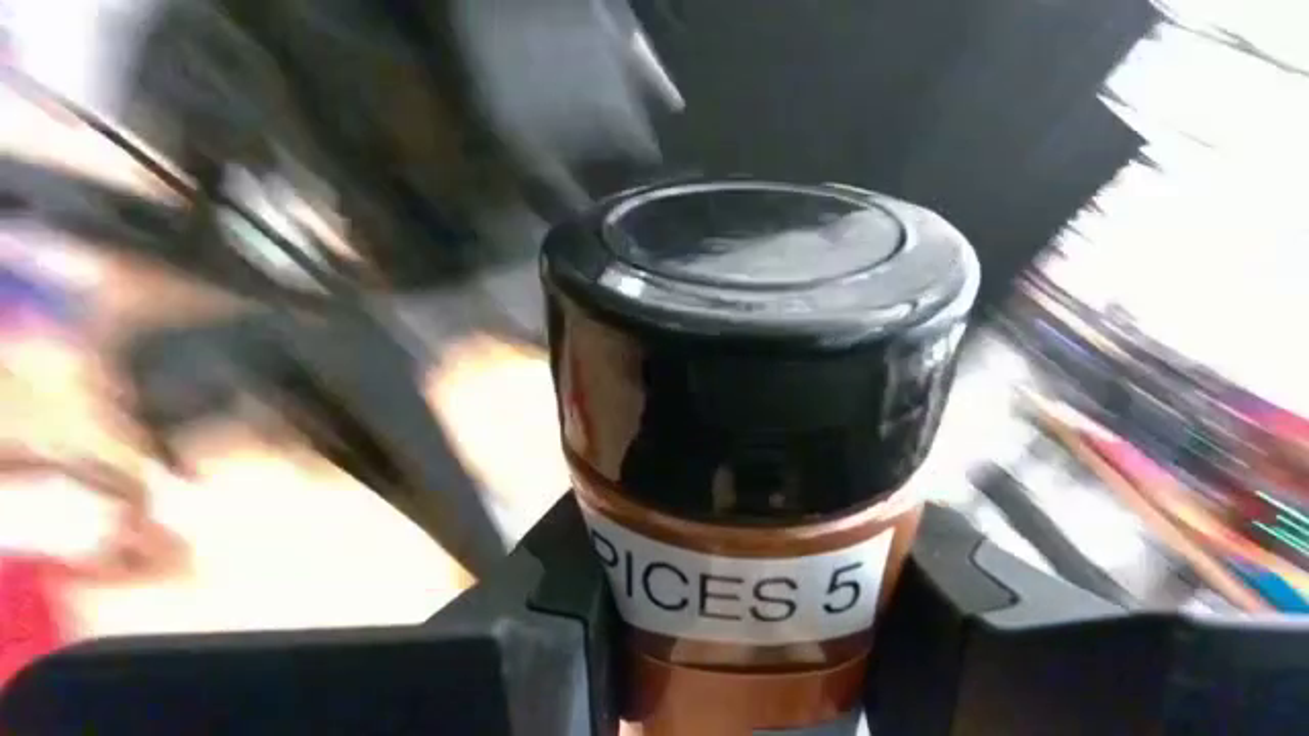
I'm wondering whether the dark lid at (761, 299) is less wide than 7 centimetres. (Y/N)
Y
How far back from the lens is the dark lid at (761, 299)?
56 millimetres
